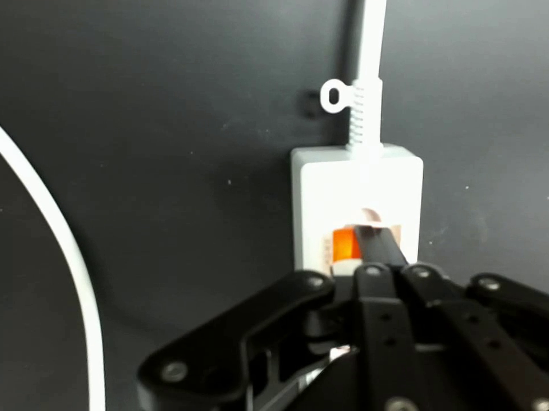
The orange switch at (x=343, y=244) — depth?
approximately 17.5 cm
Pixel (x=368, y=333) or pixel (x=26, y=185), which one's closer?
pixel (x=368, y=333)
What depth does the camera see pixel (x=432, y=21) at?
approximately 18.7 cm
Of pixel (x=277, y=264) and pixel (x=56, y=62), which is a longer way from the camera?
pixel (x=277, y=264)
does the camera sit more than 10 cm from pixel (x=404, y=246)
(yes/no)
yes
Compute the depth of pixel (x=414, y=184) in camera coordinates.
approximately 17.1 cm
What is the true 3D distance from pixel (x=56, y=62) to the orange switch at (x=343, y=244)?
approximately 14.3 cm
